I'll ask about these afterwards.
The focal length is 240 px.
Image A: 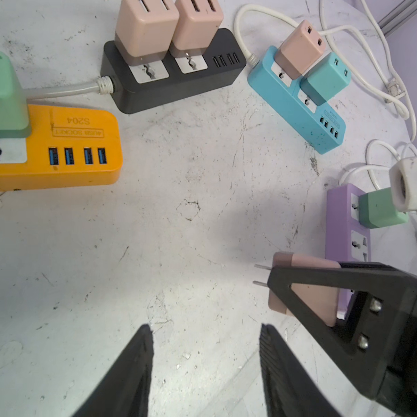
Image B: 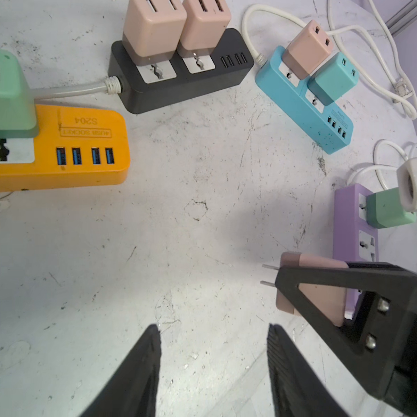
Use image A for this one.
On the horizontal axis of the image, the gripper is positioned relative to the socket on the left.
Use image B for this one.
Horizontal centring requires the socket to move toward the left.
